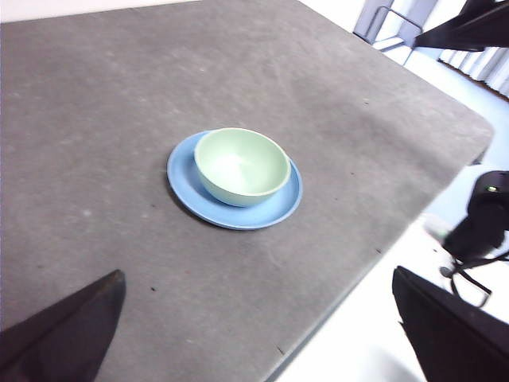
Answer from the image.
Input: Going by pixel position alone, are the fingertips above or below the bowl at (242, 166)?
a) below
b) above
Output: a)
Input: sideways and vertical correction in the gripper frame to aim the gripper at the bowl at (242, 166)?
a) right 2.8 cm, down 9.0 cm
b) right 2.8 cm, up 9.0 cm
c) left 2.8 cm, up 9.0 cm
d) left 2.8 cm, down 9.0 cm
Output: d)
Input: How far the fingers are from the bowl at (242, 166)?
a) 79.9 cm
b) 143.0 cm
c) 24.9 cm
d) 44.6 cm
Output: d)
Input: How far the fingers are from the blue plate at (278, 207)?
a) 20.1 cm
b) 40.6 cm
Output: b)
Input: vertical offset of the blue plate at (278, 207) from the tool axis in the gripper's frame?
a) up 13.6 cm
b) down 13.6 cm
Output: b)
